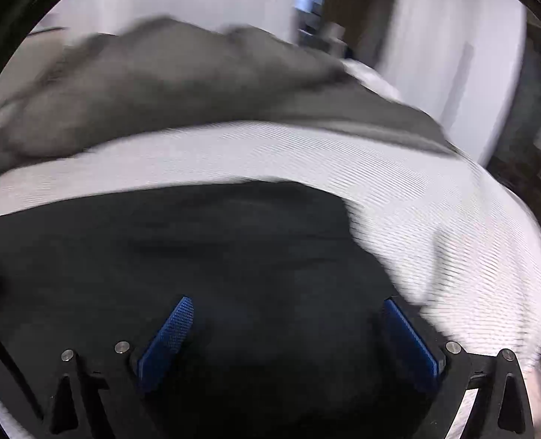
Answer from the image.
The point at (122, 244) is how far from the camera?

About 19.3 centimeters

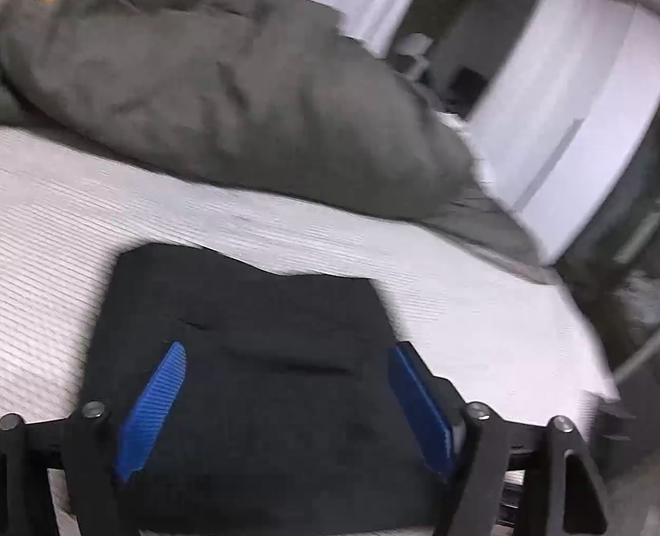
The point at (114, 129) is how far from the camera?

About 34.6 centimeters

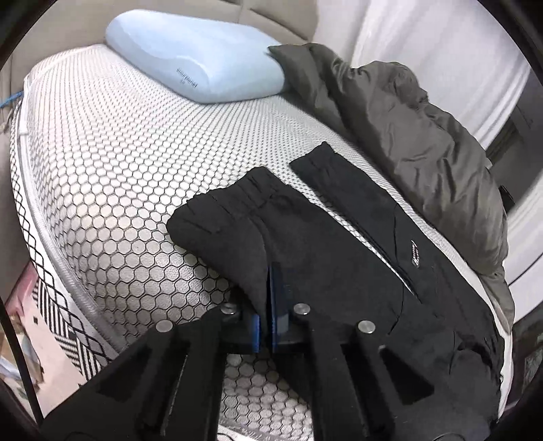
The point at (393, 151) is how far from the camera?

About 45.0 centimeters

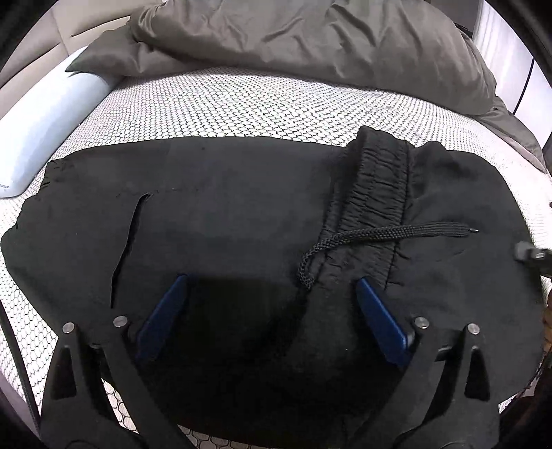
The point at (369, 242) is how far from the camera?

About 14.5 centimeters

